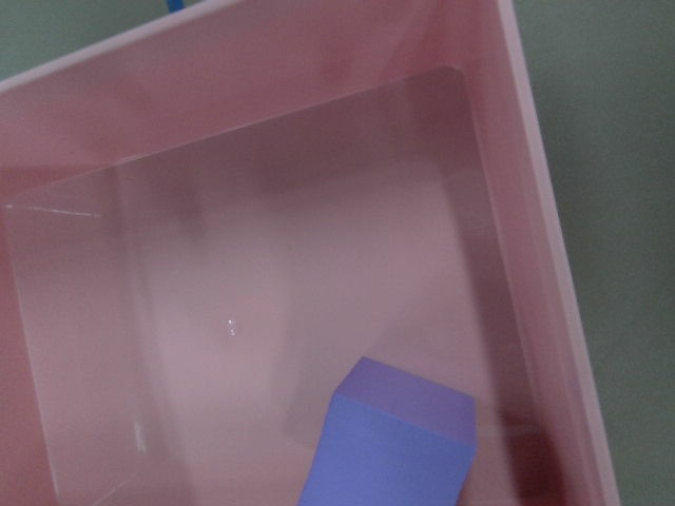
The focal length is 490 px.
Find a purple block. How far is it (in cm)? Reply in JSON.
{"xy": [397, 445], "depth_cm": 19.6}
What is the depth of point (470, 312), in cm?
24.9
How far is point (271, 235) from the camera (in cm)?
27.4
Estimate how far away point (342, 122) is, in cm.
26.3
